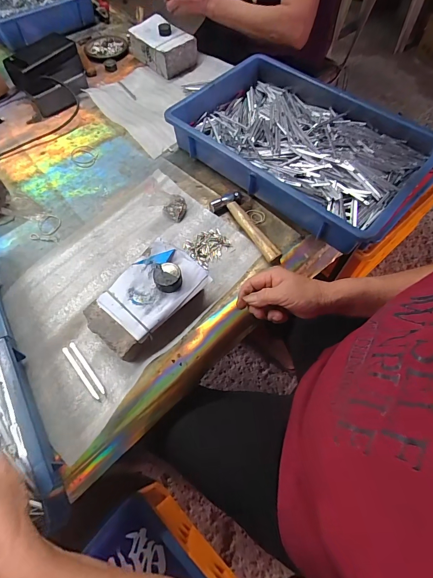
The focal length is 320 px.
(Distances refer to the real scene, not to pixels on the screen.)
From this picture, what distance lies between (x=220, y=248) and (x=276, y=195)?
12.7 cm

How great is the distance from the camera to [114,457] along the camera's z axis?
44.2 centimetres

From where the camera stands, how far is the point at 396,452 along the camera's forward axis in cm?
22.5

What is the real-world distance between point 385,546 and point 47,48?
935mm

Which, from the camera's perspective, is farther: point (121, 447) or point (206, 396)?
point (206, 396)

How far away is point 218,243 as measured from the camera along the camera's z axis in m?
0.534

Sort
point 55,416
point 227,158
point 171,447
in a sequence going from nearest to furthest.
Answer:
point 55,416 → point 171,447 → point 227,158

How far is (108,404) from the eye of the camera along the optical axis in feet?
1.366

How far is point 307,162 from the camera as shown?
1.790 ft

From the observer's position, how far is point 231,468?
0.470 meters

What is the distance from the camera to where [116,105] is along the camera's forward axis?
658 mm

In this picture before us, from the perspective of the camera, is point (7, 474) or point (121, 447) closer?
point (7, 474)

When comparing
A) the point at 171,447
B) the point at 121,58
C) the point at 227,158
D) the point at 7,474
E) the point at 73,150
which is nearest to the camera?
the point at 7,474

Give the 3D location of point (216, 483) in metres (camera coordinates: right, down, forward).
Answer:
(0.000, 0.262, 0.460)

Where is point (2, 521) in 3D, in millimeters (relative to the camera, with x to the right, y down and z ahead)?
(-169, 182, 265)

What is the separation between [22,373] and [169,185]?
376 mm

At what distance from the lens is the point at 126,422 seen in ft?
1.407

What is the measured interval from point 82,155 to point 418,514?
2.293 ft

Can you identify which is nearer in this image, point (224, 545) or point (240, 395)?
point (240, 395)

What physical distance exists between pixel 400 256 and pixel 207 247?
830 mm

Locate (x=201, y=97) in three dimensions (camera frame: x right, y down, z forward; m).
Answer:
(-0.030, -0.374, 0.595)

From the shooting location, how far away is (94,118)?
66.9 cm

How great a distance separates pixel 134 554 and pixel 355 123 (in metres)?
0.839
